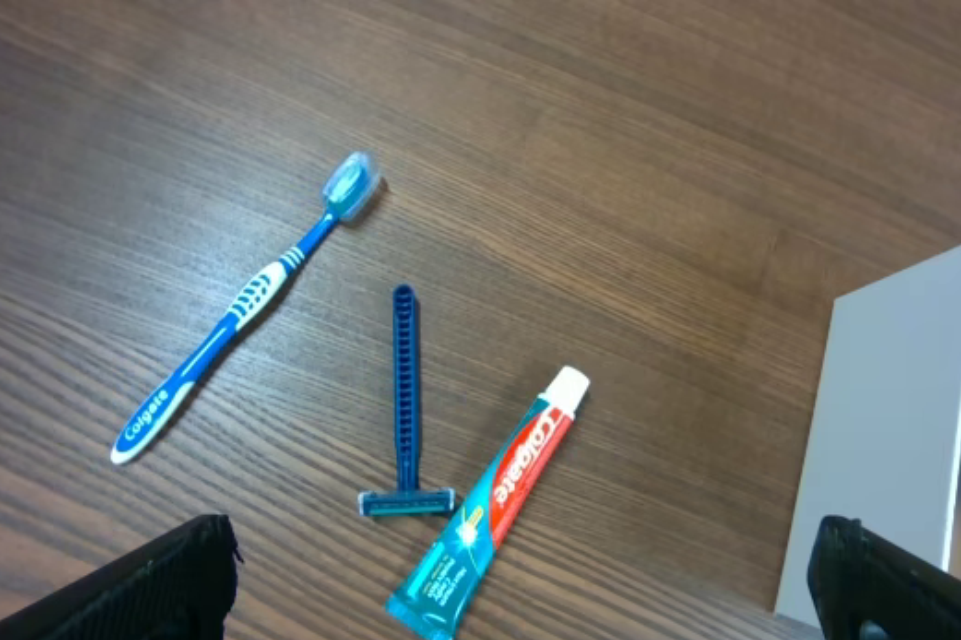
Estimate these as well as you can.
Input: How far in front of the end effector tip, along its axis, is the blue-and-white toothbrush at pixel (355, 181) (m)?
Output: About 0.237m.
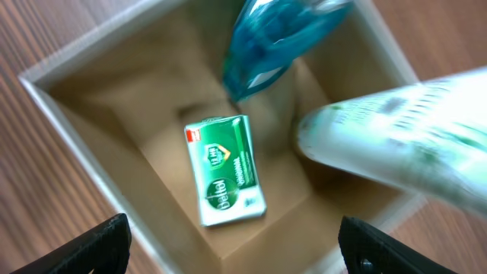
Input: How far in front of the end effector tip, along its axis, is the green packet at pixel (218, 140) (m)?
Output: About 0.117m.
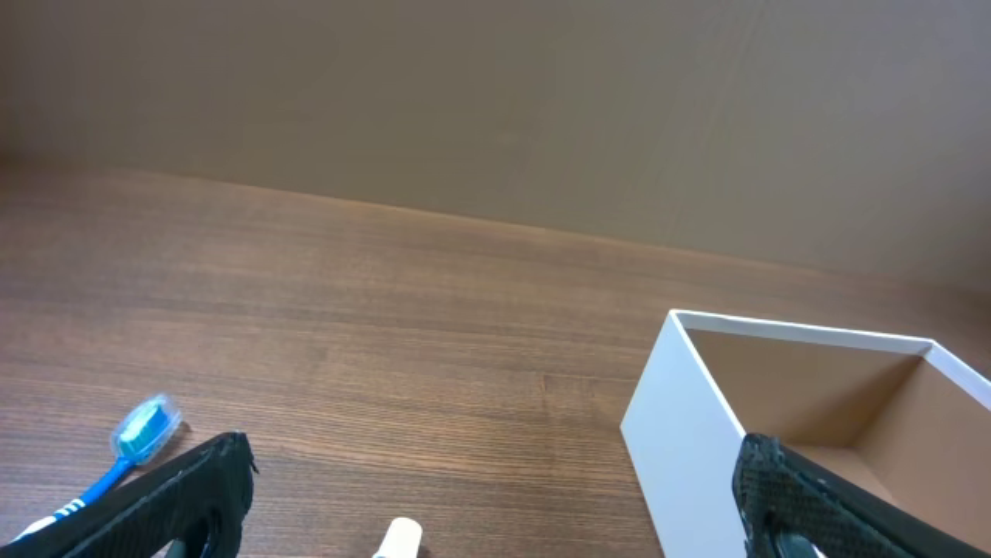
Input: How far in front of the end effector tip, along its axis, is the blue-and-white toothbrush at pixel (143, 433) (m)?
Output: About 0.128m.
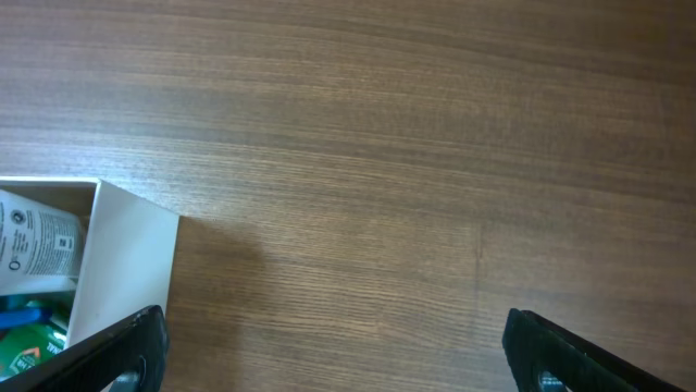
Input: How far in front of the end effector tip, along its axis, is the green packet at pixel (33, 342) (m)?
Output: About 0.110m.
